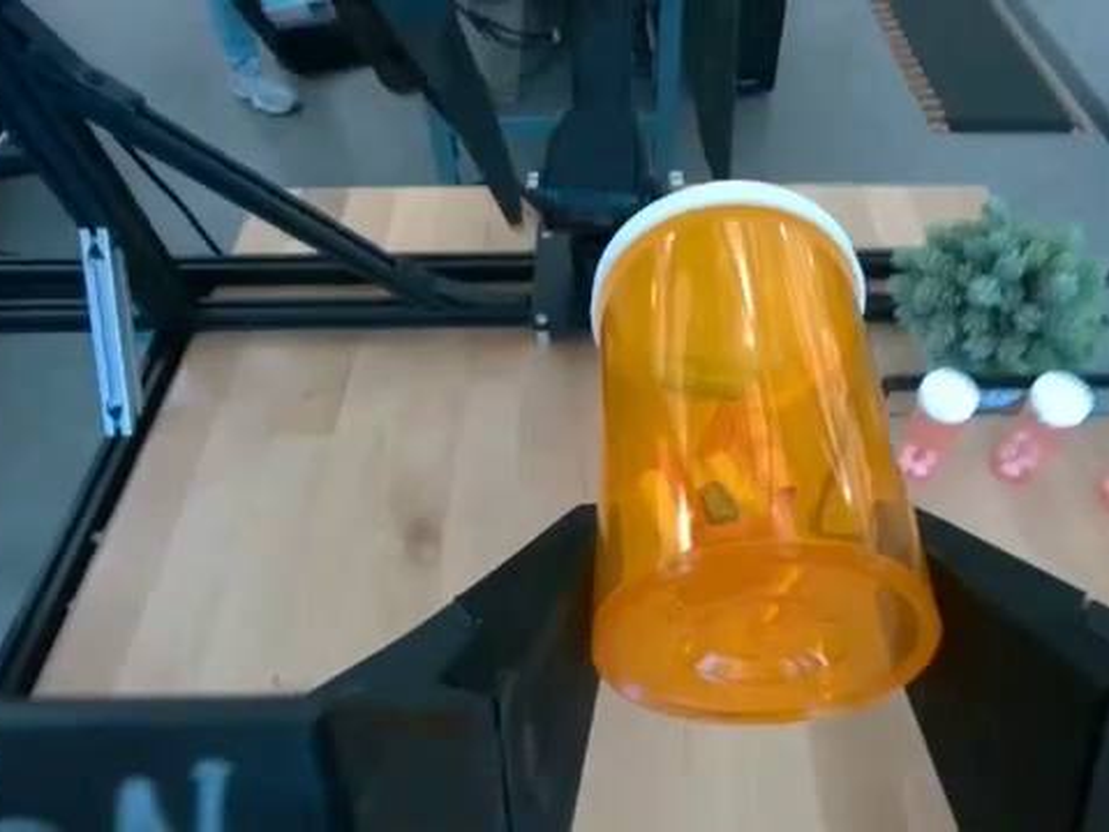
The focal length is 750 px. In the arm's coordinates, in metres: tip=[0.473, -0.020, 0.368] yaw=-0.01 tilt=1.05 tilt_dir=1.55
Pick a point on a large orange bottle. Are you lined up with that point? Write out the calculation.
Large orange bottle: at (752, 472)
Spot straight below the gripper: (739, 537)
Error right in the image ≈ -0.001 m
Error up in the image ≈ -0.006 m (measured in the arm's xy plane; from this camera angle, the point appears above the landing spot)
Image right, in the arm's axes = (cos(yaw), sin(yaw)) = (cos(-0.01), sin(-0.01)) = (1.000, -0.010)
Image up, in the arm's axes = (-sin(yaw), cos(yaw)) = (0.010, 1.000)
Move = error right × image right + error up × image up = -0.001 × (1.000, -0.010) + (-0.006) × (0.010, 1.000) = (-0.001, -0.006) m
New position = tip + move = (0.473, -0.020) + (-0.001, -0.006) = (0.472, -0.026) m
Length of the move = √((-0.001)² + (-0.006)²) = 0.006 m
Lined up (within 0.02 m)? 0.006 < 0.02, so yes
